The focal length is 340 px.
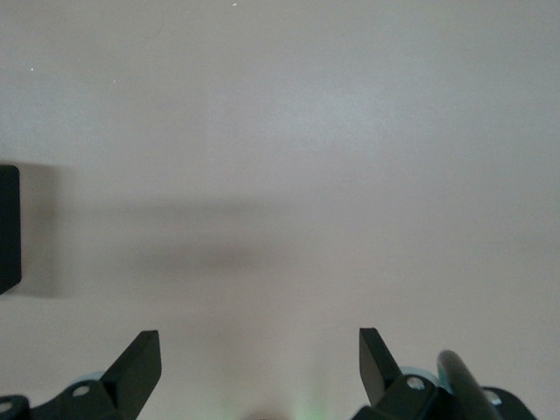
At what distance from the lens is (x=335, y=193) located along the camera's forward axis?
61.0 centimetres

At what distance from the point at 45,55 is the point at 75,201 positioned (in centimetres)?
25.2

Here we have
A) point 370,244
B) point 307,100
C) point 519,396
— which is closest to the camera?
point 307,100

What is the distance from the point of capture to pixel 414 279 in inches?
25.12

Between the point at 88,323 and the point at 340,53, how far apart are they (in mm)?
683

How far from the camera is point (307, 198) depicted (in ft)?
2.008

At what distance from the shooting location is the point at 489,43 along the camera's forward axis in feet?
1.852

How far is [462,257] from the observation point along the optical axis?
630 mm

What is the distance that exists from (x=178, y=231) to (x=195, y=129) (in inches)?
7.33

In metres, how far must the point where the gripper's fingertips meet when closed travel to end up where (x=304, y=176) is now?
0.461

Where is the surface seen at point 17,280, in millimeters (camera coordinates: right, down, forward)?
(-489, 127, 618)

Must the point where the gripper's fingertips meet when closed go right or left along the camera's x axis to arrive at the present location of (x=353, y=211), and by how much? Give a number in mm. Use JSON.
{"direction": "right", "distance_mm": 141}

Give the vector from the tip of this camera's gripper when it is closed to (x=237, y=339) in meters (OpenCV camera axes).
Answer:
(-0.076, 0.190, 0.496)

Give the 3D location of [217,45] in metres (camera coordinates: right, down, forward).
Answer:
(-0.109, -0.279, 0.567)

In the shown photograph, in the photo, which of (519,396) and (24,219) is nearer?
(24,219)

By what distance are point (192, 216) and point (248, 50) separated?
306 millimetres

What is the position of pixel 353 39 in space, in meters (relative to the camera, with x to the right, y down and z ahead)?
(0.119, -0.288, 0.565)

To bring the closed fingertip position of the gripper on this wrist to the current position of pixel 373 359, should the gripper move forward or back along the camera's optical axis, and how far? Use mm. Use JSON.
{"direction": "back", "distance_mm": 37}

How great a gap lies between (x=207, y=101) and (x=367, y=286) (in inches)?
17.51

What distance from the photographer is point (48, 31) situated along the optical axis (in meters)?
0.564

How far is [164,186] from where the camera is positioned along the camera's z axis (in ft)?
1.997

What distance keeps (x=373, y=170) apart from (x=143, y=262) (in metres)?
0.457

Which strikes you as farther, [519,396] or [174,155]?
[519,396]

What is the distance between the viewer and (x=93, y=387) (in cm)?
10.8

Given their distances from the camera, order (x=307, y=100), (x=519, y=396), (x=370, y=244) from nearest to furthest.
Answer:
(x=307, y=100)
(x=370, y=244)
(x=519, y=396)

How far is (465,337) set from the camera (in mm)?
658

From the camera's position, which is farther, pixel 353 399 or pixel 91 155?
pixel 353 399
